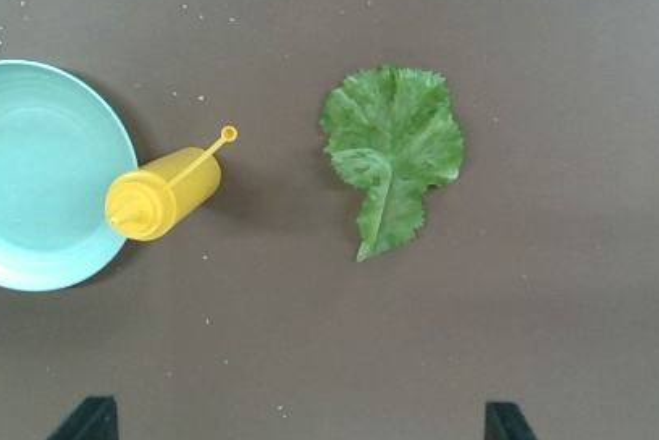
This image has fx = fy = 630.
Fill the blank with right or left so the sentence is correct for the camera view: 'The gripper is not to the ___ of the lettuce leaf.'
Right.
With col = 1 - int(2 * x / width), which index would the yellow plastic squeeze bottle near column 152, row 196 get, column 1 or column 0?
Column 1.
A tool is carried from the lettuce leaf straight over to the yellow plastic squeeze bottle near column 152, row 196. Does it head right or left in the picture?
Left.
